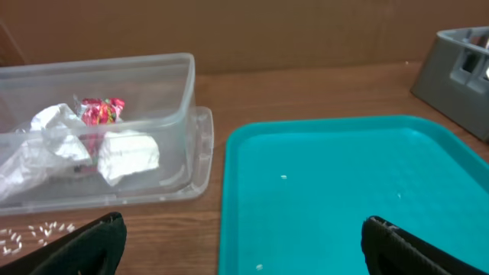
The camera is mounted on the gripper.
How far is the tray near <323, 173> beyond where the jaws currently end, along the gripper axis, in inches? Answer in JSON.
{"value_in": 7.1}
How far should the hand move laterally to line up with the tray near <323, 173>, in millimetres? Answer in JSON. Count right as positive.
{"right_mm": 95}
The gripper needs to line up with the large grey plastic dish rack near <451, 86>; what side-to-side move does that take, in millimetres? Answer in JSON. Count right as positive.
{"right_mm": 315}
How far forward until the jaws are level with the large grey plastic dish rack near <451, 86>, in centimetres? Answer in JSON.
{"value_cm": 30.3}
